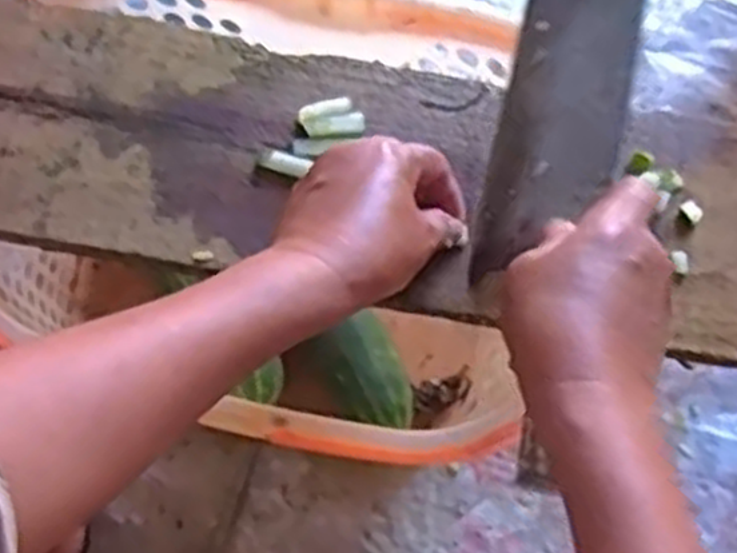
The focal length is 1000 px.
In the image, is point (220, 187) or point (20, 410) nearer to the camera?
point (20, 410)

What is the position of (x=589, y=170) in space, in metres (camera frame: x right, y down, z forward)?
(0.112, -0.055, 0.532)

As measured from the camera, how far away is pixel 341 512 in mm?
765

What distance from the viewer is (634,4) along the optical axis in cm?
54.2

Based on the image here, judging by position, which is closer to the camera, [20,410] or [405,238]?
[20,410]

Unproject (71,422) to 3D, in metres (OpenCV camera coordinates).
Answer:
(-0.106, 0.052, 0.348)

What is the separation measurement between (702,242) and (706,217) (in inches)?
0.58

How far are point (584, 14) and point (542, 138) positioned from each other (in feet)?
0.241

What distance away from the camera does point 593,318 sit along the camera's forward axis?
43.8 centimetres

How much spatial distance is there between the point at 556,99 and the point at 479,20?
13.1cm

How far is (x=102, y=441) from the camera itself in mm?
356

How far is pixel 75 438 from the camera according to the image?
1.136 ft

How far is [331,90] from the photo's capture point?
594 millimetres

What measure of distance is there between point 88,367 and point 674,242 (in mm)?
348

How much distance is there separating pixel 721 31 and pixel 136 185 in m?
0.590

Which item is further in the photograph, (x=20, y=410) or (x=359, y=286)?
(x=359, y=286)

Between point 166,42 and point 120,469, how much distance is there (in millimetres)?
312

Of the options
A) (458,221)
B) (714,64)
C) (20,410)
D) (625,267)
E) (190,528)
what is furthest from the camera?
(714,64)

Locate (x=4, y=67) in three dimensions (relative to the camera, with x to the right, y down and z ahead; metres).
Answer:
(-0.222, -0.128, 0.589)

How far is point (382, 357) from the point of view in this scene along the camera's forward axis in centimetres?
76.1

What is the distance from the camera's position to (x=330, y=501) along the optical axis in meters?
0.769

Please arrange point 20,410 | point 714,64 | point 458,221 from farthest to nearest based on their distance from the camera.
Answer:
1. point 714,64
2. point 458,221
3. point 20,410

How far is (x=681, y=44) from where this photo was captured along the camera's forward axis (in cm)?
92.4
